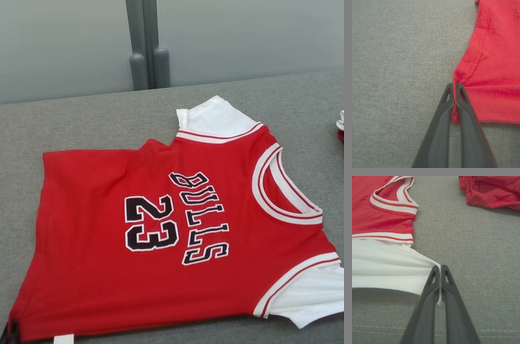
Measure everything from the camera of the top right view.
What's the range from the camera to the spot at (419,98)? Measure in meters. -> 0.118 meters
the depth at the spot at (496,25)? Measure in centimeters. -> 14.4 centimeters
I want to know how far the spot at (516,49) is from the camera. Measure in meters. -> 0.126 meters
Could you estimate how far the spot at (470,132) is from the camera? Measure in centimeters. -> 6.2 centimeters
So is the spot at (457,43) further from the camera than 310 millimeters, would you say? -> no
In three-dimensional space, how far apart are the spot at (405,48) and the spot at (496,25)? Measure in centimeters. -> 12.9 centimeters
